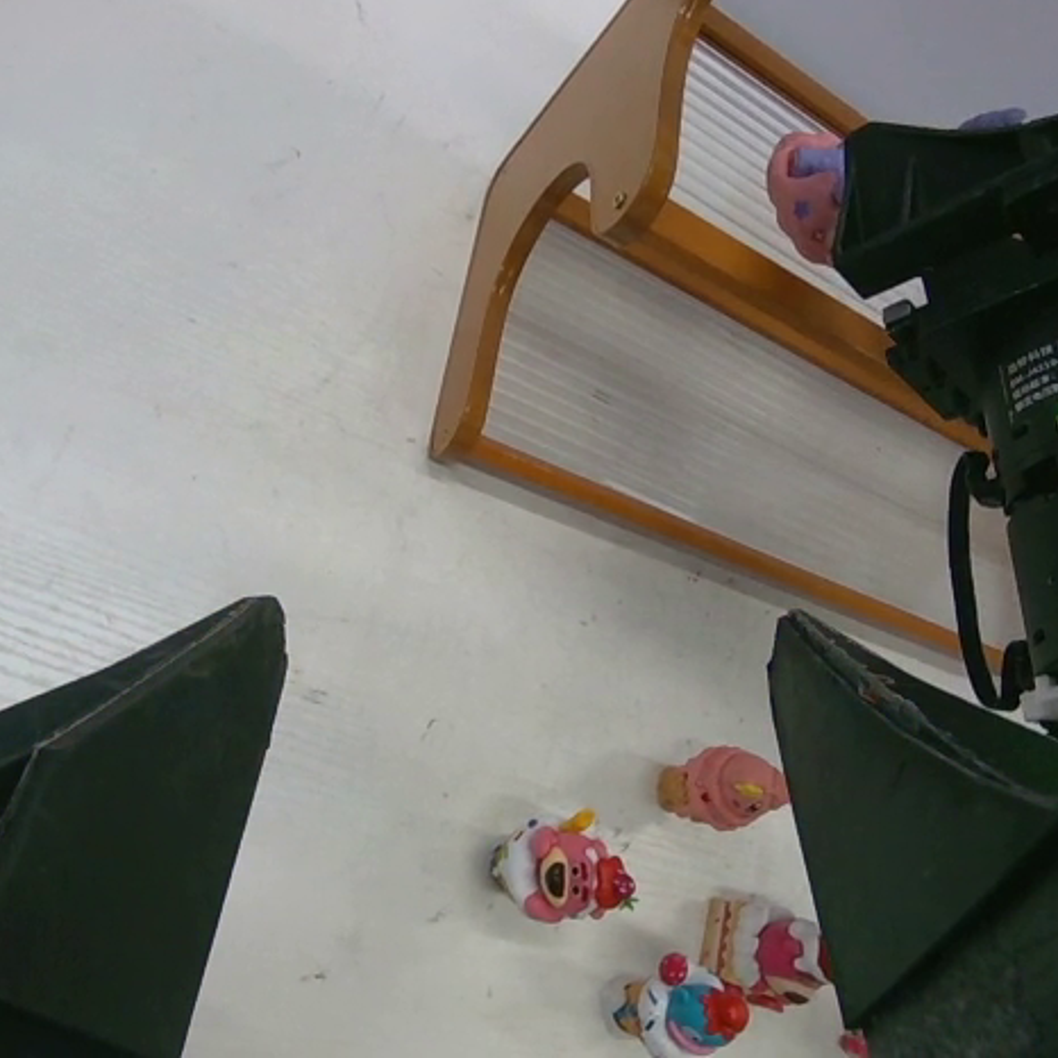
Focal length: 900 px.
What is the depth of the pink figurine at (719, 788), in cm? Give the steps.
Physical size ≈ 3.5 cm
Edge pixels: (703, 753), (738, 827)
Size in the image = √((738 - 703)² + (827 - 753)²) = 82 px
Distance from the camera = focal length × physical size / size in the image = 900 × 3.5 / 82 = 38.4 cm
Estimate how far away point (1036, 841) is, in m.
0.067
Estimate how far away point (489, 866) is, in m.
0.385
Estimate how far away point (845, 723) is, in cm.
11.0
